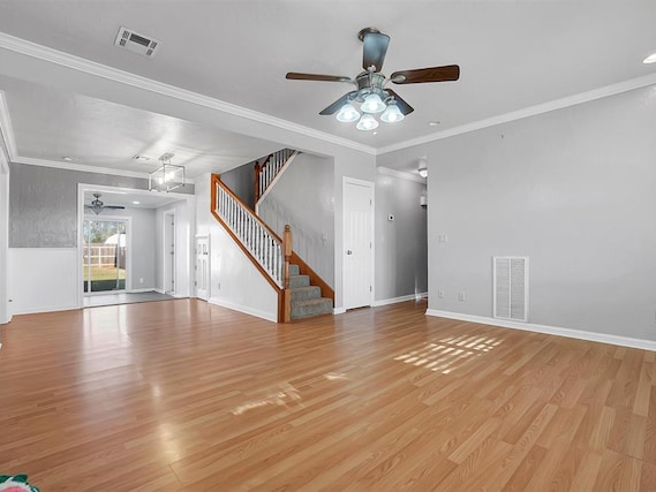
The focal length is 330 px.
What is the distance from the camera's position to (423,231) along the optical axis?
292 inches

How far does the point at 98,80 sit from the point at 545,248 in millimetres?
5348

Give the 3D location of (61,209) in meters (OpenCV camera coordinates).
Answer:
(-4.88, -0.68, 6.08)

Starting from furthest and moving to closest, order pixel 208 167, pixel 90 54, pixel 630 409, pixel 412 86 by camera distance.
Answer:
pixel 208 167 > pixel 412 86 > pixel 90 54 > pixel 630 409

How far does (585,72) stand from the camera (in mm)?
3359

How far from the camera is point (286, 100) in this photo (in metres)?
3.95

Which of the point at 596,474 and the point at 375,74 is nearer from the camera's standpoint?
the point at 596,474

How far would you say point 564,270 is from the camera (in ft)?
13.2

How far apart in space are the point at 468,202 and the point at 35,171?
7.41 meters

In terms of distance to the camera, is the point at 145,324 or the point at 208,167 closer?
the point at 145,324

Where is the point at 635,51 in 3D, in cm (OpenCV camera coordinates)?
(284, -180, 301)

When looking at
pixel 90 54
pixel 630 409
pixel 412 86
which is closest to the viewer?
pixel 630 409

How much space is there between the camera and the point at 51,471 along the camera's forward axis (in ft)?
5.40

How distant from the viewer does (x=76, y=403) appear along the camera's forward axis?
2390mm

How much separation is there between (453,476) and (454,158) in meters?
4.46

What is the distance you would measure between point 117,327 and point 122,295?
443cm

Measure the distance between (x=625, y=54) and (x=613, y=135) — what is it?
0.94 meters

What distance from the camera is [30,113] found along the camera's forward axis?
3780 millimetres

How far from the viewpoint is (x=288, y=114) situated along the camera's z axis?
4.39 metres

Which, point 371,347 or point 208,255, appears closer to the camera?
point 371,347

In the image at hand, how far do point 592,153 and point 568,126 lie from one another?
0.44m

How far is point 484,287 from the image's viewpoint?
4729 millimetres

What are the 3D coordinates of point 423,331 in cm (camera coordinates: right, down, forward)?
(127, 113, 433)
